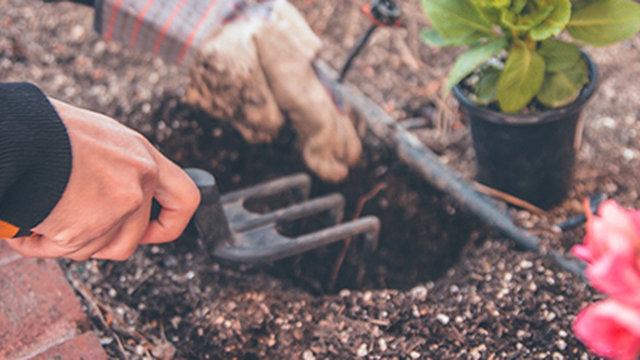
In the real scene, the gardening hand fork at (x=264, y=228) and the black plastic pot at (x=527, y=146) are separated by 261 millimetres, point to point.
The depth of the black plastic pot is 925 millimetres.
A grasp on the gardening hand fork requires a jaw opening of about 75 millimetres.
